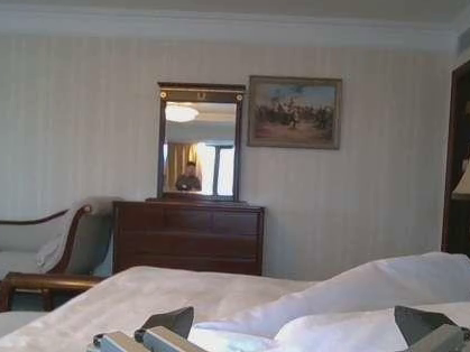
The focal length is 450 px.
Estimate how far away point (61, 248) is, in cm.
301.2
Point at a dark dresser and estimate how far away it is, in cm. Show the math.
Position in the image: (191, 235)
Endpoints: (115, 235), (263, 238)
Apparent span = sqrt((263 - 115)**2 + (238 - 235)**2) = 148 px
Physical span ~ 108.4 cm
Depth = focal length * physical span / apparent span = 450 * 108.4 / 148 = 329.6 cm
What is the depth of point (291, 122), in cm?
366.2
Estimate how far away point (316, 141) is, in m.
3.67
